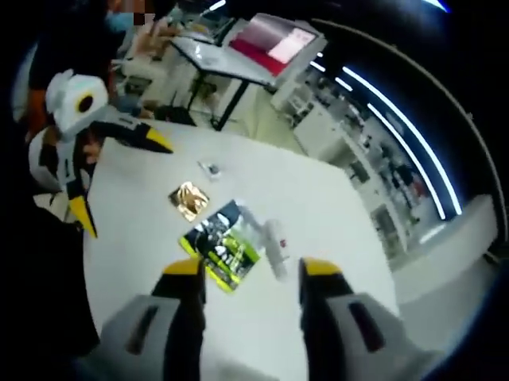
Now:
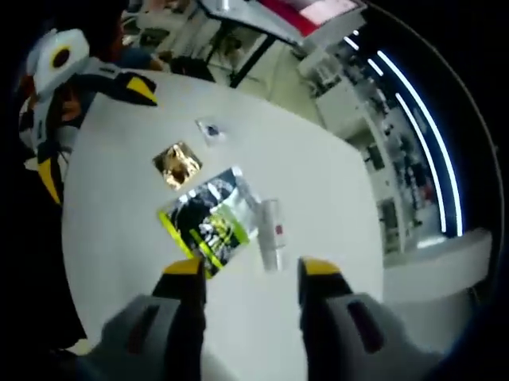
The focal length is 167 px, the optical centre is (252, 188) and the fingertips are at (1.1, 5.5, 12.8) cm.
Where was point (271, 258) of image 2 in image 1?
[280, 270]
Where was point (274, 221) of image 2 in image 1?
[278, 238]
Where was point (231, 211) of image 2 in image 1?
[240, 234]
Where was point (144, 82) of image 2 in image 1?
[160, 133]
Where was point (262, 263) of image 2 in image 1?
[273, 276]
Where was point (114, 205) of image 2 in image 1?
[136, 236]
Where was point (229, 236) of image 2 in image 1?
[241, 254]
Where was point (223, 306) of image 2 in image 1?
[240, 315]
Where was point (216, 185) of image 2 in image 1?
[224, 214]
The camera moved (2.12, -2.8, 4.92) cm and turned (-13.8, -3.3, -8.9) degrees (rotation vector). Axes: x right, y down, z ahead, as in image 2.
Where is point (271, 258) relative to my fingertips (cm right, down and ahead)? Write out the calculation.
Same point in image 1: (280, 270)
Lens distortion: too large to triangulate
Depth ≈ 25.7 cm
Right of the camera ≈ 3.2 cm
Down from the camera ≈ 11.6 cm
From the fingertips = (right, down, depth) - fingertips = (3.2, 11.6, 25.7) - (1.1, 5.5, 12.8) = (2.1, 6.1, 12.9) cm
Would the fingertips close on that exact spot? no
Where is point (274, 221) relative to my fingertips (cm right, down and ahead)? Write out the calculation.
Same point in image 1: (278, 238)
Lens distortion: small
Corrected for the turn = (278, 238) rotated by (13.8, 3.3, 8.9) degrees = (282, 201)
Shift in y = 201 - 221 = -20 px
Pixels from centre = 201 - 188 = 13 px
Depth = (focal length * move down - pixels from centre * move ahead) / shift = (167 * (-2.8) - 13 * 4.92) / (-20) = (-467.6 - 63.96) / (-20) = -531.56 / (-20) = 26.6 cm
Right of the camera ≈ 3.6 cm
Down from the camera ≈ 5.5 cm
From the fingertips = (right, down, depth) - fingertips = (3.6, 5.5, 26.6) - (1.1, 5.5, 12.8) = (2.5, 0.0, 13.8) cm
Would the fingertips close on that exact spot? no
